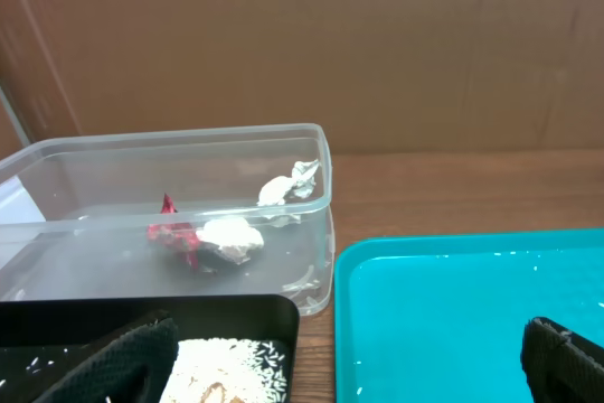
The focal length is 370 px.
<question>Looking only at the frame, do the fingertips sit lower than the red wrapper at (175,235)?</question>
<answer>yes</answer>
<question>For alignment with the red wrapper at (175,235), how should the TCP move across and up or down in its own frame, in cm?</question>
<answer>left: 13.1 cm / down: 6.9 cm</answer>
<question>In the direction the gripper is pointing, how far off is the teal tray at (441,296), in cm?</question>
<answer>18.5 cm</answer>
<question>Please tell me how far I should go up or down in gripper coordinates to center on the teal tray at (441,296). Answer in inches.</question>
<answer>down: 5.8 in</answer>
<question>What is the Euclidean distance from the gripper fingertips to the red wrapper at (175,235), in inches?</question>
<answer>8.6 in</answer>
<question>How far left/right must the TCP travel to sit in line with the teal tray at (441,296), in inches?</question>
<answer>right: 3.2 in</answer>
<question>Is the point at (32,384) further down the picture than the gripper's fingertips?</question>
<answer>yes</answer>
